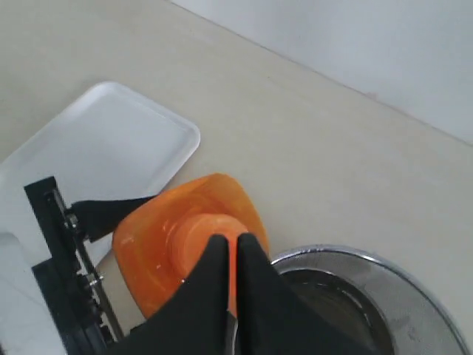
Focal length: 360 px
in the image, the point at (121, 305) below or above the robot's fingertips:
below
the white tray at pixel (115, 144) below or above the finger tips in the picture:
above
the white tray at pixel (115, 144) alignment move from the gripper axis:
0.162 m left; 0.084 m down
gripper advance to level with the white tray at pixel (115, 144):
0.386 m
